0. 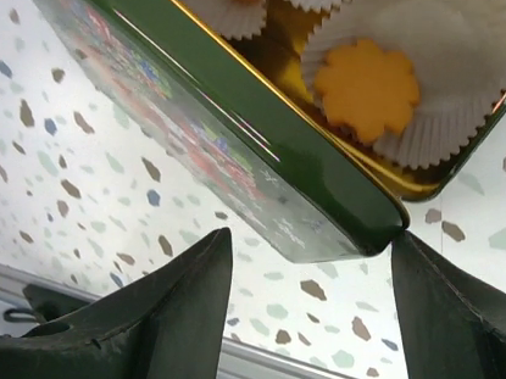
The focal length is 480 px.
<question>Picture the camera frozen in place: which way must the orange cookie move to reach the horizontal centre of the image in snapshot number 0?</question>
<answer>left</answer>
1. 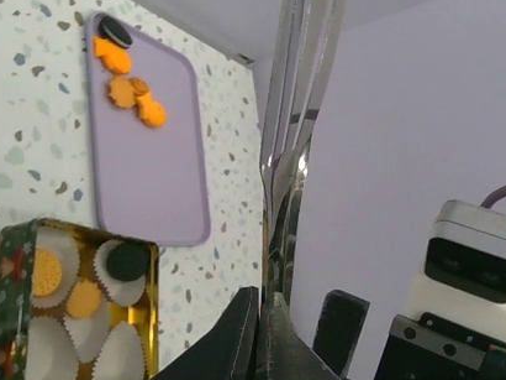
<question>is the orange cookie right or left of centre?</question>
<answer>left</answer>
